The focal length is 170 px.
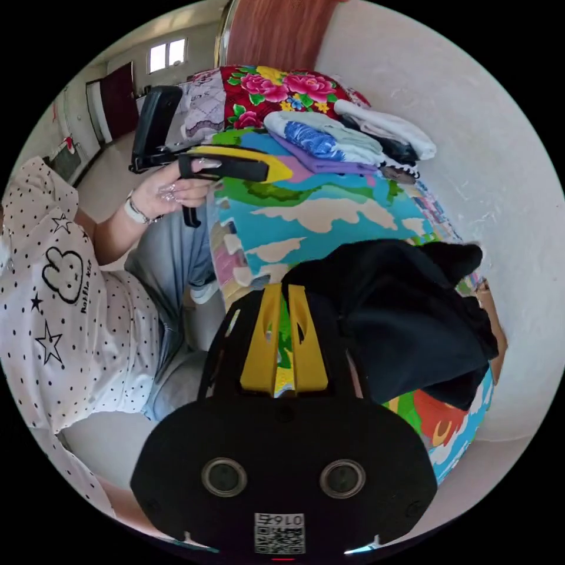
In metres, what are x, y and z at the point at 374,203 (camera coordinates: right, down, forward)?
(0.302, -0.279, 0.474)

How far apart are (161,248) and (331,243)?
1.619 ft

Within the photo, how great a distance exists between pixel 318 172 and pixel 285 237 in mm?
331

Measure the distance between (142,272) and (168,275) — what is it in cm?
8.7

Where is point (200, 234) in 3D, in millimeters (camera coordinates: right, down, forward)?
(-288, -176, 507)

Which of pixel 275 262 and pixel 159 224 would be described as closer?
pixel 275 262

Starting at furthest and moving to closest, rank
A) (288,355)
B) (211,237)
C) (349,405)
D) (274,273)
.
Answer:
(211,237)
(274,273)
(288,355)
(349,405)

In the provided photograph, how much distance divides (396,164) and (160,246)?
996 millimetres

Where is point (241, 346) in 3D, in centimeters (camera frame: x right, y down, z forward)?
(-2.0, 2.8, 7.3)

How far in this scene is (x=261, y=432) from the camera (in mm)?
39

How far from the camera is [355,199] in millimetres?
459

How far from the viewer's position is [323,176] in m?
0.484

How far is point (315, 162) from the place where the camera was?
44.5cm

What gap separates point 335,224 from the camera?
15.18 inches

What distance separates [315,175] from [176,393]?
76.6cm

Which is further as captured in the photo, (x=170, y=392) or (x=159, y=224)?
(x=159, y=224)

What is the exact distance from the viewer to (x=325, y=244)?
35.1 centimetres

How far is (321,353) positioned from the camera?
0.071 metres

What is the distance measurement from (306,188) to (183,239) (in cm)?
41.5

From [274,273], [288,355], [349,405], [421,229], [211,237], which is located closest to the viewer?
[349,405]

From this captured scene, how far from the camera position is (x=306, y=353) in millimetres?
71

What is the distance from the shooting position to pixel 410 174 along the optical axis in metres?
0.610

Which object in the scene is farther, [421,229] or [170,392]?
[421,229]
